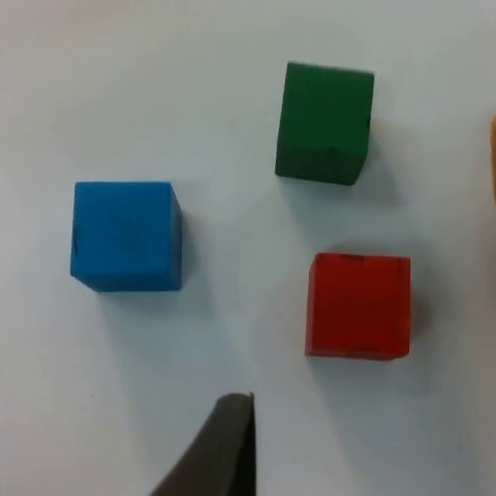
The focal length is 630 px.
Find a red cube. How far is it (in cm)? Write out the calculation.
Position in the image: (358, 306)
Opposite edges: (308, 303), (410, 309)
Size in pixels = sqrt((410 - 308)^2 + (309 - 303)^2) = 102 px
Actual size: about 5.1 cm
Depth = focal length * actual size / size in pixels = 630 * 5.1 / 102 = 31.5 cm
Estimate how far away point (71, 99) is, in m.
0.386
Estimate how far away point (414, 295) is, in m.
0.364
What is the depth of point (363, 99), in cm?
33.9
